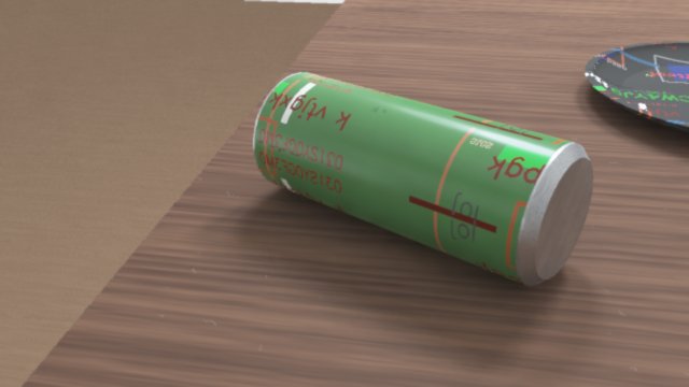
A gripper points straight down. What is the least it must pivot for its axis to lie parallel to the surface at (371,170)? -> roughly 18°
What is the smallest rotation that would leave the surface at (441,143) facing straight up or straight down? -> roughly 34°
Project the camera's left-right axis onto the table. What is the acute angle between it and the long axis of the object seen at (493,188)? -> roughly 40°
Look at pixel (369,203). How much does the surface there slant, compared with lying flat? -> roughly 77°
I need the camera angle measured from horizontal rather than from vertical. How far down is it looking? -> roughly 28°
